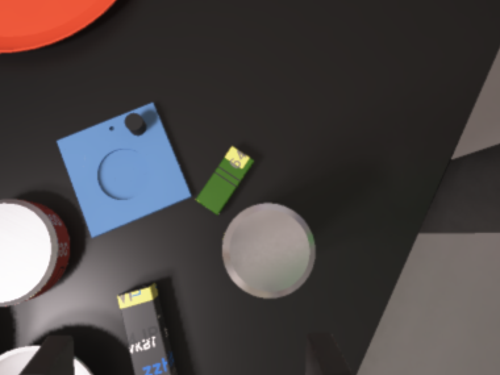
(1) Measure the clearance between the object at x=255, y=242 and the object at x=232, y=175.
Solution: Approximately 1.3 centimetres.
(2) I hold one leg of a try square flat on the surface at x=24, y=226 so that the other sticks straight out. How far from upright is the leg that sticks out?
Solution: Approximately 0 degrees.
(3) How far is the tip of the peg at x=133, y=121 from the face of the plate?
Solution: Approximately 2.0 centimetres.
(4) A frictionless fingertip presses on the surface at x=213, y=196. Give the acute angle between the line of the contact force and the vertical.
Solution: Approximately 0 degrees.
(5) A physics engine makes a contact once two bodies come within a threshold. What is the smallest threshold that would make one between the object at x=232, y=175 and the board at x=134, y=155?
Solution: Approximately 0.6 centimetres.
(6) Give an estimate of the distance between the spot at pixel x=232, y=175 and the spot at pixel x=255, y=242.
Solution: Approximately 12.9 centimetres.
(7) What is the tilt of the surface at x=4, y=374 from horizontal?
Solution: Approximately 59 degrees.
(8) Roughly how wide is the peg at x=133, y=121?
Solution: Approximately 1.6 centimetres.
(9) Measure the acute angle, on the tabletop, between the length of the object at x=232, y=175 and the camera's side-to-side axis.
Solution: Approximately 57 degrees.
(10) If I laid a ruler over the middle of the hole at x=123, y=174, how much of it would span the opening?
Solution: Approximately 4.7 centimetres.
